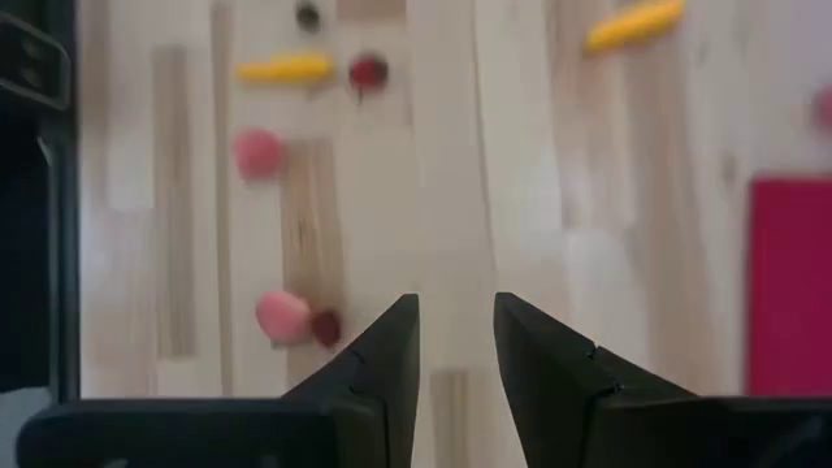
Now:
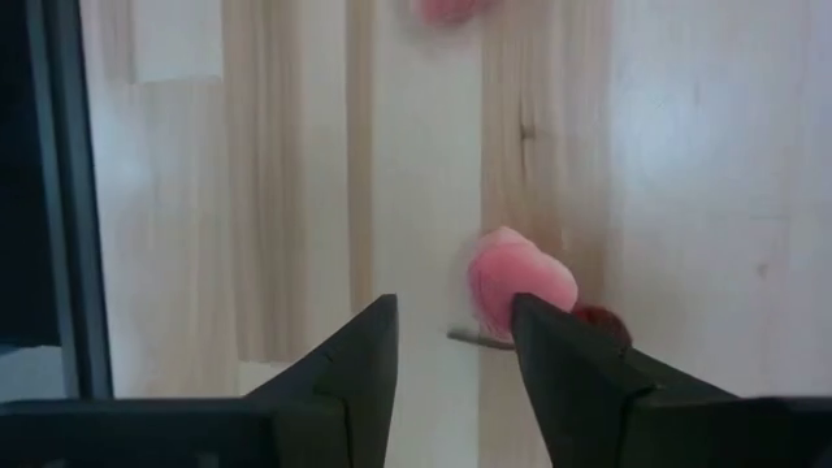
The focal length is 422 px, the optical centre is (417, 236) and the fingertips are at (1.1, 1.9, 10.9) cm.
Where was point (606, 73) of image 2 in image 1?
[337, 200]
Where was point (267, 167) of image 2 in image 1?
[175, 254]
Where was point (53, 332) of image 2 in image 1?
[46, 363]
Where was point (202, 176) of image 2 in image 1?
[141, 261]
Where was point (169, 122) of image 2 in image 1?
[124, 231]
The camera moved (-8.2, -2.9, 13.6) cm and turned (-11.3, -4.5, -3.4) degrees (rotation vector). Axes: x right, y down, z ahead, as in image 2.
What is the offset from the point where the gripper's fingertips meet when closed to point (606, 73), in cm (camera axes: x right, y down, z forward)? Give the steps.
Same point in image 1: (337, 200)
Lens distortion: small
Without the rotation = (337, 200) rotated by (11.3, 4.5, 3.4) degrees = (373, 111)
Shift in x = 373 - 606 = -233 px
Pixels from centre = 373 - 417 = -44 px
Depth = (focal length * move right - pixels from centre * move ahead) / shift = (422 * (-8.2) - (-44) * 13.6) / (-233) = (-3460.4 - (-598.4)) / (-233) = -2862 / (-233) = 12.3 cm
Right of the camera = (x - centre x) * depth / focal length = (606 - 417) * 12.3 / 422 = 5.5 cm
Down from the camera = (y - centre y) * depth / focal length = (73 - 236) * 12.3 / 422 = -4.8 cm
Offset = (right, down, depth) - fingertips = (5.5, -4.8, 12.3) - (1.1, 1.9, 10.9) = (4.4, -6.7, 1.4) cm
Between the fingers? no
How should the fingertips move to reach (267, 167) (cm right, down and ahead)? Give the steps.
Same point in image 1: (175, 254)
Lens distortion: small
Without the rotation = (175, 254) rotated by (11.3, 4.5, 3.4) degrees = (216, 158)
Shift in x = 216 - 267 = -51 px
Pixels from centre = 216 - 417 = -201 px
Depth = (focal length * move right - pixels from centre * move ahead) / shift = (422 * (-8.2) - (-201) * 13.6) / (-51) = (-3460.4 - (-2733.6)) / (-51) = -726.8 / (-51) = 14.3 cm
Right of the camera = (x - centre x) * depth / focal length = (267 - 417) * 14.3 / 422 = -5.1 cm
Down from the camera = (y - centre y) * depth / focal length = (167 - 236) * 14.3 / 422 = -2.3 cm
Offset = (right, down, depth) - fingertips = (-5.1, -2.3, 14.3) - (1.1, 1.9, 10.9) = (-6.2, -4.2, 3.4) cm
Between the fingers? no
